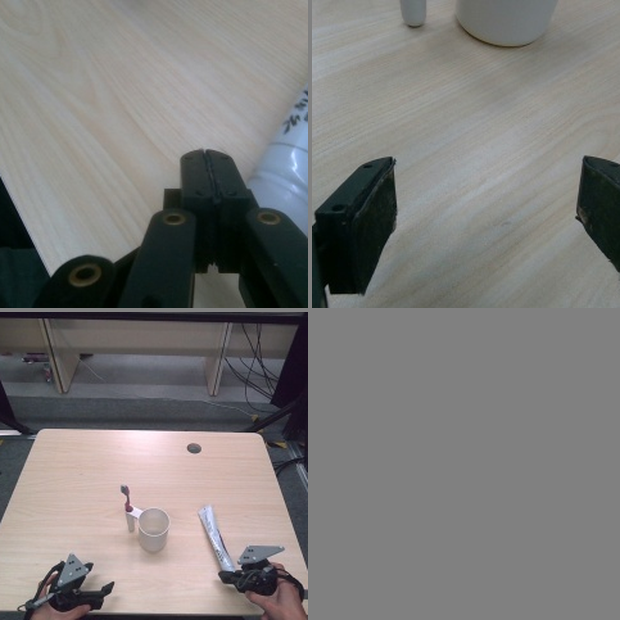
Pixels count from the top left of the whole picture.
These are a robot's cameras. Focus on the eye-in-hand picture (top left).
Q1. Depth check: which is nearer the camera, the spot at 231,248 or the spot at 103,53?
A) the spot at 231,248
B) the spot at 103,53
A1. A

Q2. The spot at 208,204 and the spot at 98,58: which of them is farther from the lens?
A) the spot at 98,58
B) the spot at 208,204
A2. A

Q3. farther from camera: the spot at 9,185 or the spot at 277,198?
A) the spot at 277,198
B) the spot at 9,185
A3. B

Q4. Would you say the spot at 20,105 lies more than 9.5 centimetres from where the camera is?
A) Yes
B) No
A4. A

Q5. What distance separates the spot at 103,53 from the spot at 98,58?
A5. 0.5 centimetres.

